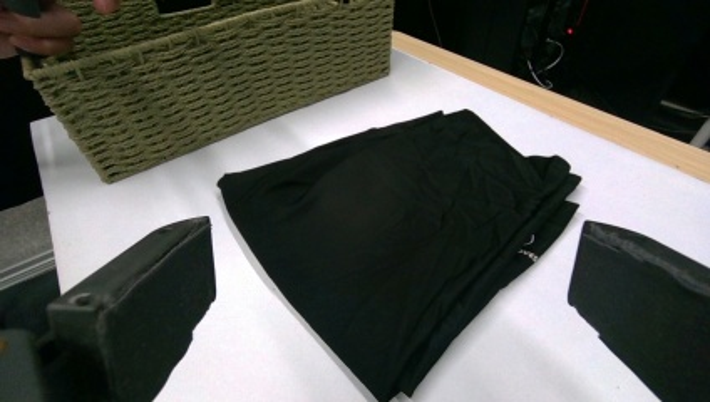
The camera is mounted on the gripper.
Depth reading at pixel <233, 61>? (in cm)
Roughly 37.8 centimetres.
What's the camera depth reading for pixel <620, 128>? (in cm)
That's 43.2 centimetres.
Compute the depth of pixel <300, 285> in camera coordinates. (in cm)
Its depth is about 26.2 centimetres.
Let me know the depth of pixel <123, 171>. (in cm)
It's about 37.1 centimetres away.
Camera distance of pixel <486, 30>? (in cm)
Looks like 140.3 centimetres.
